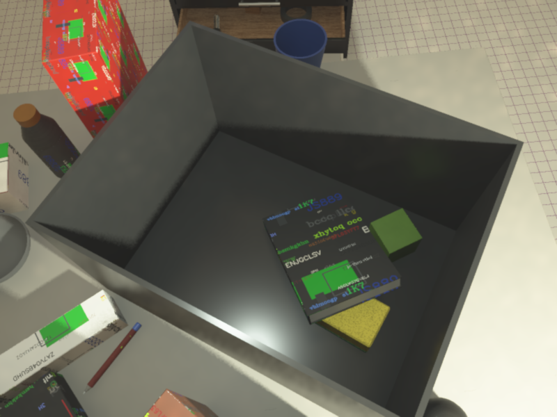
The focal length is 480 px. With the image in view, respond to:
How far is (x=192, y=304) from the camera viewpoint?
649 millimetres

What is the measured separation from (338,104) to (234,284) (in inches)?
10.89

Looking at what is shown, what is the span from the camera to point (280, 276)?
661 millimetres

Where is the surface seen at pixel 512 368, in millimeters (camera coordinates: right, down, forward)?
(289, 198, 597)

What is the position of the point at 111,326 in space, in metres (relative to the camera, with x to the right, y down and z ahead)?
(-0.213, 0.151, 0.614)

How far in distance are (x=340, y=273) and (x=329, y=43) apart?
1.16 metres

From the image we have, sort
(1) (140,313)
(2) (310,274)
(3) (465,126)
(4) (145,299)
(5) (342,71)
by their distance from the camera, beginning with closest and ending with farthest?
(3) (465,126) → (4) (145,299) → (2) (310,274) → (1) (140,313) → (5) (342,71)

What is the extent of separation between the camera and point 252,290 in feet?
2.14

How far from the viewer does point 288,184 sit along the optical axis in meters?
0.72

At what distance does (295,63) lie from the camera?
1.789 ft

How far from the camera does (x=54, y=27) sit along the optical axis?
49.8cm

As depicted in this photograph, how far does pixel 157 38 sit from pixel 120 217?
4.954 ft

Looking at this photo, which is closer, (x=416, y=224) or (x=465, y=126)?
(x=465, y=126)

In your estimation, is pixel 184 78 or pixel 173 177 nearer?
pixel 184 78

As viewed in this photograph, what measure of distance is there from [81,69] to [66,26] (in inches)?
1.91

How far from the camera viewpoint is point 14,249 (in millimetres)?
696

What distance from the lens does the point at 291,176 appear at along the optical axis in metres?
0.73
